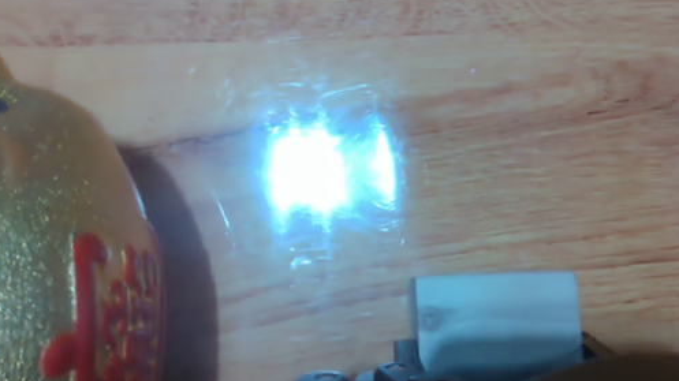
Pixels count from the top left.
[request] Estimate depth: the spot at pixel (223, 280). Reply in plain English.
[reply] About 0.248 m from the camera.
[request] Check: the spot at pixel (660, 328) nearer than 0.1 m to camera?
[reply] no
[request] At what distance from the camera does the spot at pixel (223, 228) appear? Reply in plain English.
[reply] I'd estimate 0.250 m.
[request] distance camera the spot at pixel (204, 45)
Reply in plain English.
[reply] Looks like 0.258 m.
[request] From the camera, how far is the spot at pixel (215, 100)? Reply in plain English.
[reply] I'd say 0.256 m.
[request] Looking at this photo, what's the depth of the spot at pixel (380, 331)? Reply in plain English.
[reply] It's roughly 0.241 m from the lens.
